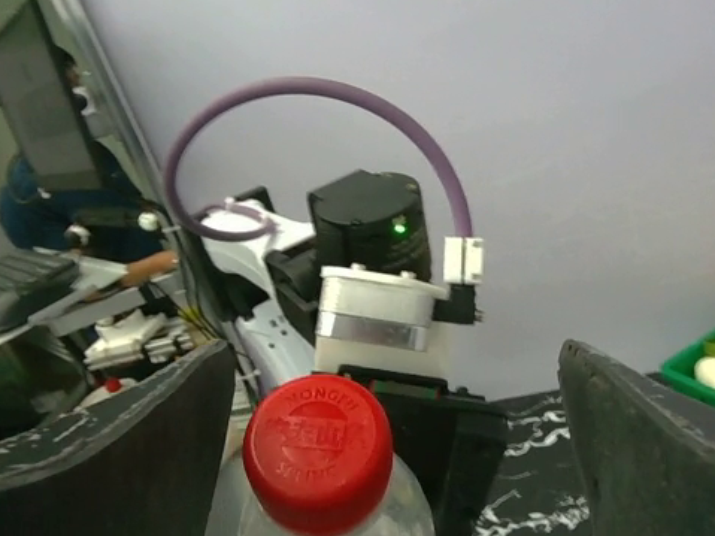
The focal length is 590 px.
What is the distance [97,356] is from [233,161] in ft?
2.843

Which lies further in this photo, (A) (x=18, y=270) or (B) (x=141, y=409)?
(A) (x=18, y=270)

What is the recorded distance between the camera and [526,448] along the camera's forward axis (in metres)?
0.757

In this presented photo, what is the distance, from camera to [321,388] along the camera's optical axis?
13.0 centimetres

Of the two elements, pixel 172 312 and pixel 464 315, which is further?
pixel 172 312

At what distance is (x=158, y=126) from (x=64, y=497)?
83.7cm

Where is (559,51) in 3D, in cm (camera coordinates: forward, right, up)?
(70.9, 25.0, 26.9)

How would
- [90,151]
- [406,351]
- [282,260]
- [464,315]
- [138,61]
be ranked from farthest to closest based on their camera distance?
[138,61] → [90,151] → [282,260] → [406,351] → [464,315]

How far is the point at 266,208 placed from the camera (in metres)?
0.598

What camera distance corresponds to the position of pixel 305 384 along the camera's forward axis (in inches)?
5.17

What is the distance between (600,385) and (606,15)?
70.4cm

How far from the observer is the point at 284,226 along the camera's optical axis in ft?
1.596

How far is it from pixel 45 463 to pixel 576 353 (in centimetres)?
10.5

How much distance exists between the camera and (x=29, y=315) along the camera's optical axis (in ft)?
2.267

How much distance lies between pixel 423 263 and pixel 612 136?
0.552 metres

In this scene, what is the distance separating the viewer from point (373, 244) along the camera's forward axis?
0.285 m

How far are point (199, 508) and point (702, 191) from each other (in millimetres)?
802

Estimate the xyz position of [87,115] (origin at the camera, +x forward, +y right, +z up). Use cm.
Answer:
(80.9, -35.8, 20.2)

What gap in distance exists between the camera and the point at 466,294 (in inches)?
8.74

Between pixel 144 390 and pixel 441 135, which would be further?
pixel 441 135

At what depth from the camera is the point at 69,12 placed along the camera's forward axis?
0.773 metres

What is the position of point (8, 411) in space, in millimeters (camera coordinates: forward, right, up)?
(2814, -1612, -665)

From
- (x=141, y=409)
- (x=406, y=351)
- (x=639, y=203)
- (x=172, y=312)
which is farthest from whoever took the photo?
(x=172, y=312)
